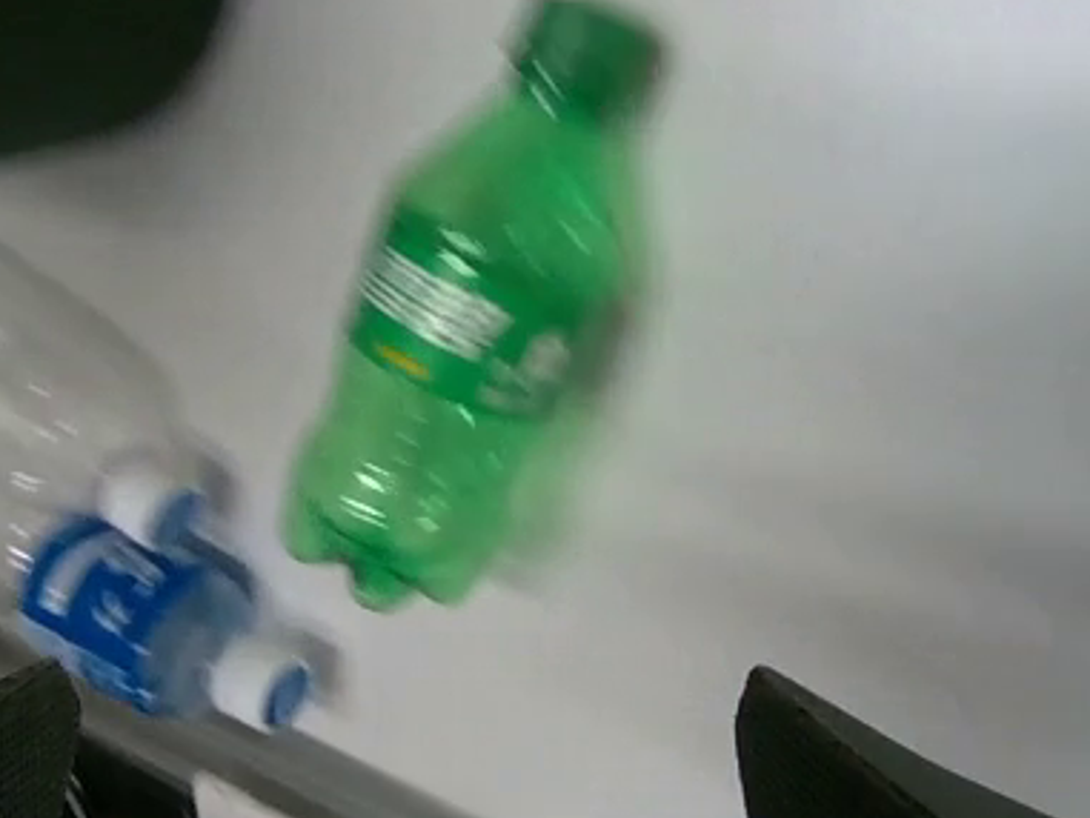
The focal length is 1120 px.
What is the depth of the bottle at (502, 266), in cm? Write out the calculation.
True size ≈ 16.0 cm
Opposite edges: (350, 568), (629, 17)
Apparent size = sqrt((629 - 350)^2 + (568 - 17)^2) = 618 px
Depth = focal length * true size / apparent size = 1120 * 16.0 / 618 = 29.0 cm
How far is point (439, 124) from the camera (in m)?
0.32
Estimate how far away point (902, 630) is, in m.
0.29
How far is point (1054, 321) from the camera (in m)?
0.24
